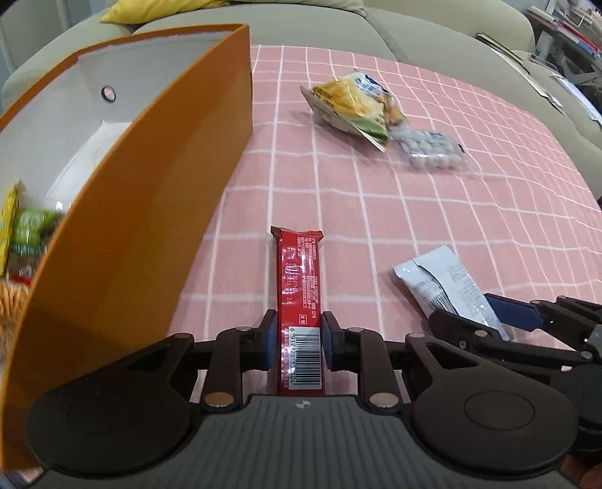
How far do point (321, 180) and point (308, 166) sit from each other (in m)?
0.020

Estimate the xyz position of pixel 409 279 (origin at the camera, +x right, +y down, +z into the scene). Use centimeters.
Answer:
(7.1, 1.9, 17.6)

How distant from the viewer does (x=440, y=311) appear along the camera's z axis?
155mm

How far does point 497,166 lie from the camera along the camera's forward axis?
27.1 centimetres

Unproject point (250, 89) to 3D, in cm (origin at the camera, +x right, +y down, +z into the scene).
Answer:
(-4.5, -14.0, 21.1)

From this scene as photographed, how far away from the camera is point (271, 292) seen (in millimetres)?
179

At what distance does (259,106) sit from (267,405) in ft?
0.985

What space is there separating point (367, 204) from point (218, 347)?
173mm

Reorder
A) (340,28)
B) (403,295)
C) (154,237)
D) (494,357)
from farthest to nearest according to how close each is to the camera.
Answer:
1. (340,28)
2. (403,295)
3. (154,237)
4. (494,357)

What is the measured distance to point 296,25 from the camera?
453mm

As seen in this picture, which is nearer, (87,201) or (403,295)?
(87,201)

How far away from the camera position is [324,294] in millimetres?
182

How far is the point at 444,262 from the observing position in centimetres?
18.1

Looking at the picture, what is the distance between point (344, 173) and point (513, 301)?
173mm

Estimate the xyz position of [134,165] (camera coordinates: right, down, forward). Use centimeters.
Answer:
(-6.7, -3.4, 9.4)

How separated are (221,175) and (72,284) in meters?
0.145

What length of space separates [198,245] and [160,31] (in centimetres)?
19.7

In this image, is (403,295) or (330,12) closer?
(403,295)

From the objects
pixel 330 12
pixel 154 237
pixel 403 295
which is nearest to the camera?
pixel 154 237

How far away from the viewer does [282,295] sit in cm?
14.9

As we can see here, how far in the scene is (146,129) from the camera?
0.095m

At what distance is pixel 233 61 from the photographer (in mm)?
158

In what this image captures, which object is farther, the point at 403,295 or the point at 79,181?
the point at 79,181
